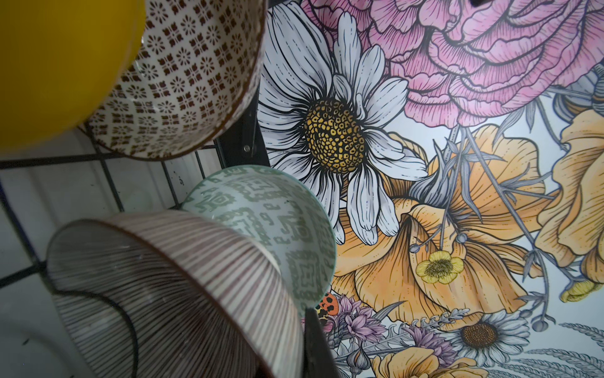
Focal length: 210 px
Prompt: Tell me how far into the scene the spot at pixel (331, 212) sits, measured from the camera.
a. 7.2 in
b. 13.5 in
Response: b

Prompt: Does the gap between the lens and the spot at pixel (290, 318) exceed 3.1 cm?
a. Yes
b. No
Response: a

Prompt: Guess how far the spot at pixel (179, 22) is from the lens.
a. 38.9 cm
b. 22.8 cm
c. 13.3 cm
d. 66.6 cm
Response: c

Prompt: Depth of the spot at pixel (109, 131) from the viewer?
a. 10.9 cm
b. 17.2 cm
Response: a

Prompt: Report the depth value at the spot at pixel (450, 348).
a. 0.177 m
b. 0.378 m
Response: b

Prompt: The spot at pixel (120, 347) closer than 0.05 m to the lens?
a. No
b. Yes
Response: a

